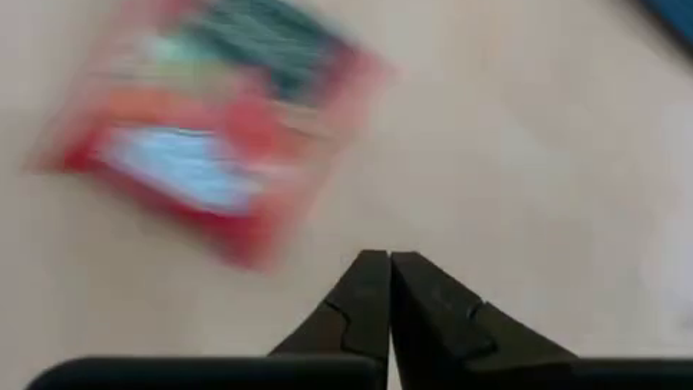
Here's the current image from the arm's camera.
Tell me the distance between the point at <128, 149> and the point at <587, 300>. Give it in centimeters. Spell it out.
seventeen centimetres
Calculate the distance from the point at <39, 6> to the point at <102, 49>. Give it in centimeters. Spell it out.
two centimetres
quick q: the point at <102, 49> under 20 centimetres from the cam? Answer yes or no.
yes
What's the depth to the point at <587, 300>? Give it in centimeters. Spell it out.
seventeen centimetres
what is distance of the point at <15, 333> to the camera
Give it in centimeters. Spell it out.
twelve centimetres
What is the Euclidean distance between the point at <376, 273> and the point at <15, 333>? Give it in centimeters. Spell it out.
ten centimetres
